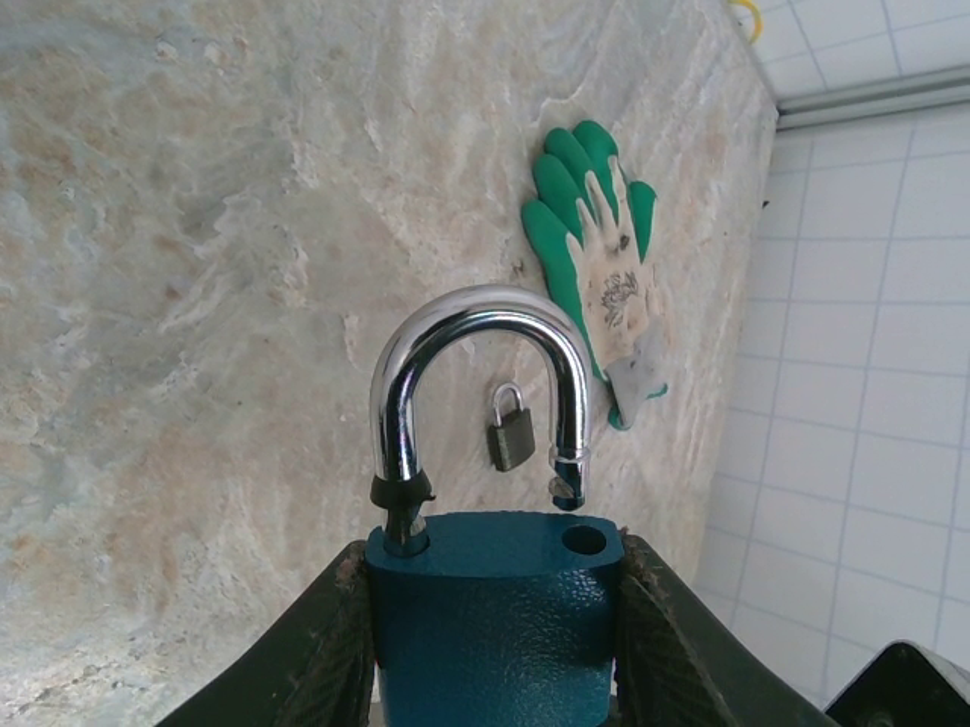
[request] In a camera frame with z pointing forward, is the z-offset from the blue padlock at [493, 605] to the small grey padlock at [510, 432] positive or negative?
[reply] positive
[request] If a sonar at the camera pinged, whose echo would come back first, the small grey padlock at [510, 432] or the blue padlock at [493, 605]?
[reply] the blue padlock
